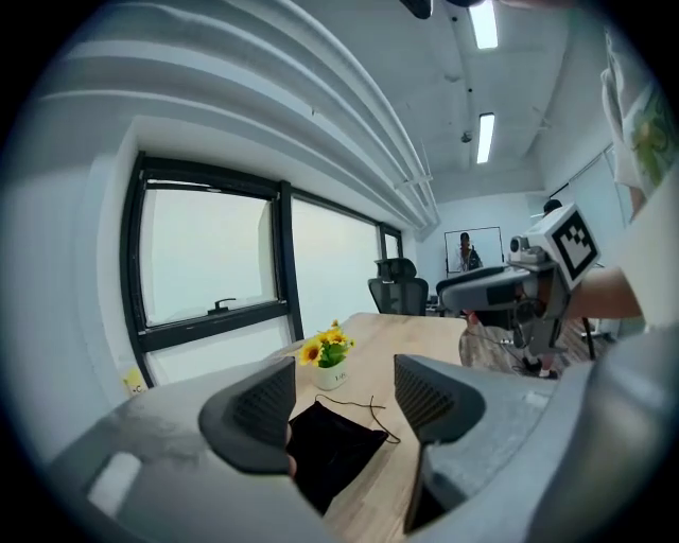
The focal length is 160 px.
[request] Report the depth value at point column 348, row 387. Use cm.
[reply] 45.0cm
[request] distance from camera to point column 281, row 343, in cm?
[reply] 105.6cm
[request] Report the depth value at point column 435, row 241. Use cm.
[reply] 328.8cm
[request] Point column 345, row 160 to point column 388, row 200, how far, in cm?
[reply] 98.1cm
